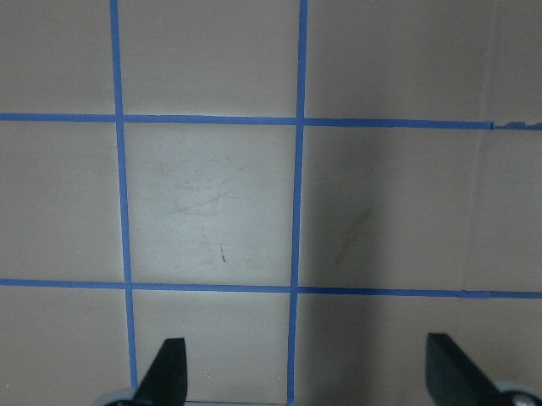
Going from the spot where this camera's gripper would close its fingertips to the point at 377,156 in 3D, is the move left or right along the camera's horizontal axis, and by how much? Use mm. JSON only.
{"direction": "right", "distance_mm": 127}

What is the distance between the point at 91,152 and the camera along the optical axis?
530mm

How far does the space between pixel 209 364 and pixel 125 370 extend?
12.9 cm

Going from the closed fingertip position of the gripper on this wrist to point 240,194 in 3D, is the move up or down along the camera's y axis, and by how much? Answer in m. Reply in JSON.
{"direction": "up", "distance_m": 0.071}

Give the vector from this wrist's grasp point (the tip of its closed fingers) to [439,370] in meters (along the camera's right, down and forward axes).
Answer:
(0.044, -0.001, -0.026)

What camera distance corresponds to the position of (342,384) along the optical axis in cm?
59.7

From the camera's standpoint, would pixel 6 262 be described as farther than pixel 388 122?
Yes

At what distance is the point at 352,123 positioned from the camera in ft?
1.700

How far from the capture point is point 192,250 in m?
0.557

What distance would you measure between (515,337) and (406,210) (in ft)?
0.853

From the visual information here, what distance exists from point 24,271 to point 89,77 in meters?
0.294

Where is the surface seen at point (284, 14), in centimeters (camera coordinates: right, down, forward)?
(1.5, -23.8, 49.2)

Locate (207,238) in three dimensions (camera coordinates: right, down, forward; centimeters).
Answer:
(-9.3, 4.7, 55.3)

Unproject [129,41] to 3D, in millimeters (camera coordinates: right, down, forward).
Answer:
(-184, -208, 501)

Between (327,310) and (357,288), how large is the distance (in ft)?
0.183

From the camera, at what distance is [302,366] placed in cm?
59.2

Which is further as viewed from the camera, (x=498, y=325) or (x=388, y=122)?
(x=498, y=325)

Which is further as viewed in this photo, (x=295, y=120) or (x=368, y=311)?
(x=368, y=311)

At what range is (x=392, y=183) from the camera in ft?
1.751

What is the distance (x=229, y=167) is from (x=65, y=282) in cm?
29.4

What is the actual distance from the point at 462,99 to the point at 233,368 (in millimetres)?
499

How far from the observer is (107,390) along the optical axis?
0.604 meters

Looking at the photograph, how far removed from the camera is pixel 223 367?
1.947ft

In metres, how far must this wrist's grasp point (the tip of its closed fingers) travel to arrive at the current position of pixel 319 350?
0.459

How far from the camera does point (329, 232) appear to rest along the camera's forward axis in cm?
54.9
